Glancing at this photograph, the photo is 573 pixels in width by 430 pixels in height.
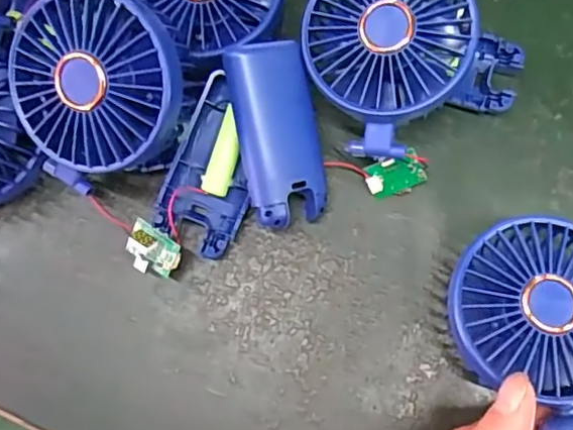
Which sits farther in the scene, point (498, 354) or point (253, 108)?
point (253, 108)

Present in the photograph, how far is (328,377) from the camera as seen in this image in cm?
31.4

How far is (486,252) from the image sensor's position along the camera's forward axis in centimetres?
28.0

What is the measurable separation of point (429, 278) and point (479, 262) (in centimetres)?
4.5

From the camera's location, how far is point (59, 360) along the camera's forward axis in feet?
1.073

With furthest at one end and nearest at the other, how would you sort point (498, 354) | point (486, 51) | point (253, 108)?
1. point (486, 51)
2. point (253, 108)
3. point (498, 354)

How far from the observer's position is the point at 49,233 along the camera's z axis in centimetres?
34.1

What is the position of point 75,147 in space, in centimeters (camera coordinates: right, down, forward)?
(-10.4, -3.3, 29.9)

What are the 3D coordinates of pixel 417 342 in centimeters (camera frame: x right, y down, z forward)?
(7.0, 6.8, 31.4)

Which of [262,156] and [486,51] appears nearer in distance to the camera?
[262,156]

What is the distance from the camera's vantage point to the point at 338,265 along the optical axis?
326mm

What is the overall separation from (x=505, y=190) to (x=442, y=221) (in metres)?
0.041

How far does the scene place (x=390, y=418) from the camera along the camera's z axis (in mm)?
308

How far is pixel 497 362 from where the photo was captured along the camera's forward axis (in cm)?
26.5

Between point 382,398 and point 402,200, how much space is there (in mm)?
107

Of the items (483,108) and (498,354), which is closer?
(498,354)

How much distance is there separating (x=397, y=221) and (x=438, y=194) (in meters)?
0.028

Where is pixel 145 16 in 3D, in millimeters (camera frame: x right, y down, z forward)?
(-65, -92, 277)

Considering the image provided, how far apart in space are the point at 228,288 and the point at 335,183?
84mm

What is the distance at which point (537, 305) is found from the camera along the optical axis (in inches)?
10.61

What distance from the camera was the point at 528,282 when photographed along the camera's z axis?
0.273 m

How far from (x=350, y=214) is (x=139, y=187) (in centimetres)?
12.3

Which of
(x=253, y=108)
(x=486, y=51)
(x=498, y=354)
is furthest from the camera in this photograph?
(x=486, y=51)
